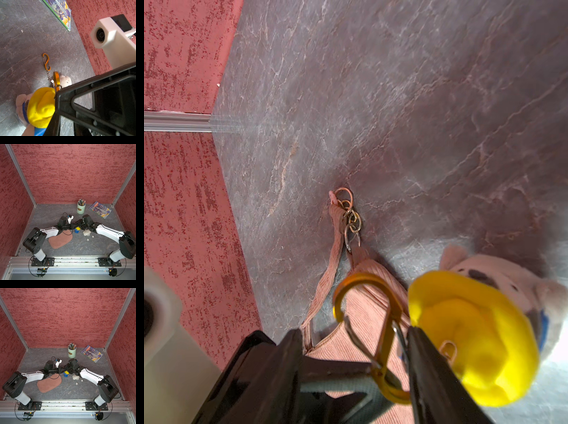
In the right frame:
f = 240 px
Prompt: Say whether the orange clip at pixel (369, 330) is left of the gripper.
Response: Nope.

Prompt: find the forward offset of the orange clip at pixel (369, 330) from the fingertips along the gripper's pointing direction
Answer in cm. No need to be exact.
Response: Around 11 centimetres.

